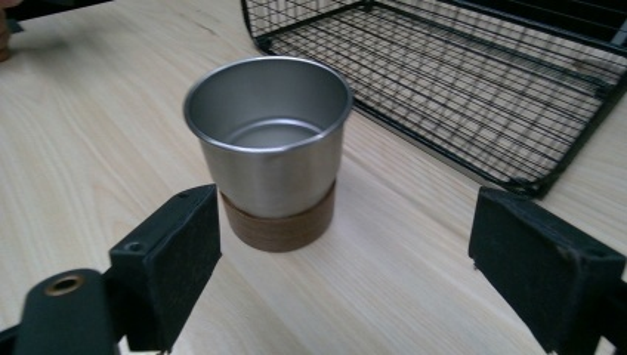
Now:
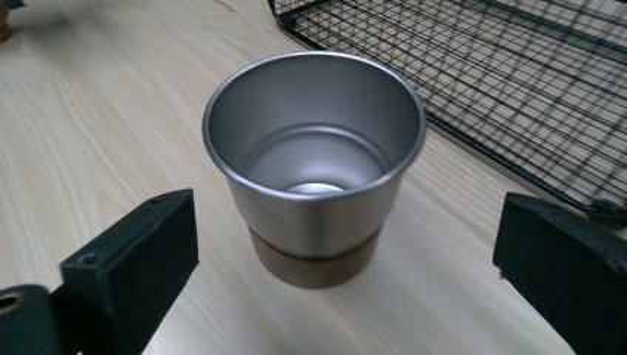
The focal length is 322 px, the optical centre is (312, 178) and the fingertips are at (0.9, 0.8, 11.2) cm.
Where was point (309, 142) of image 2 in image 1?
[274, 132]
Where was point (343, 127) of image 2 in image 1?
[299, 119]
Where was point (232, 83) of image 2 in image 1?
[209, 79]
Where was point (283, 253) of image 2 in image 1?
[249, 215]
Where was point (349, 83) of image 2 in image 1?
[301, 82]
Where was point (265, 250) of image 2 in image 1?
[236, 216]
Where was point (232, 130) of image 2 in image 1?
[209, 117]
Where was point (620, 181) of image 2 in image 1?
[532, 163]
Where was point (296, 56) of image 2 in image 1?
[259, 61]
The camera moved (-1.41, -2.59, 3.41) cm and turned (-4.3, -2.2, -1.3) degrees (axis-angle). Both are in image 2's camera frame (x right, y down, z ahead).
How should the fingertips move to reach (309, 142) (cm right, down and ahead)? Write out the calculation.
Same point in image 1: (274, 132)
Lens distortion: small
Corrected for the turn = (274, 132) rotated by (4.3, 2.2, 1.3) degrees = (287, 107)
Disparity in y = 107 - 142 = -35 px
Pixels from centre = 107 - 178 = -71 px
Depth = (focal length * move down - pixels from centre * move ahead) / disparity = (322 * (-2.59) - (-71) * 3.41) / (-35) = (-833.98 - (-242.11)) / (-35) = -591.87 / (-35) = 16.9 cm
Right of the camera = (x - centre x) * depth / focal length = (309 - 312) * 16.9 / 322 = -0.2 cm
Down from the camera = (y - centre y) * depth / focal length = (142 - 178) * 16.9 / 322 = -1.9 cm
Offset = (right, down, depth) - fingertips = (-0.2, -1.9, 16.9) - (0.9, 0.8, 11.2) = (-1.1, -2.7, 5.7) cm
Between the fingers? no
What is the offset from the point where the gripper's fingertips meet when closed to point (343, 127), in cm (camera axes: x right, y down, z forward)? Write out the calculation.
Same point in image 1: (299, 119)
Lens distortion: small
Corrected for the turn = (299, 119) rotated by (4.3, 2.2, 1.3) degrees = (313, 94)
Disparity in y = 94 - 127 = -33 px
Pixels from centre = 94 - 178 = -84 px
Depth = (focal length * move down - pixels from centre * move ahead) / disparity = (322 * (-2.59) - (-84) * 3.41) / (-33) = (-833.98 - (-286.44)) / (-33) = -547.54 / (-33) = 16.6 cm
Right of the camera = (x - centre x) * depth / focal length = (343 - 312) * 16.6 / 322 = 1.6 cm
Down from the camera = (y - centre y) * depth / focal length = (127 - 178) * 16.6 / 322 = -2.6 cm
Offset = (right, down, depth) - fingertips = (1.6, -2.6, 16.6) - (0.9, 0.8, 11.2) = (0.7, -3.4, 5.4) cm
Between the fingers? no
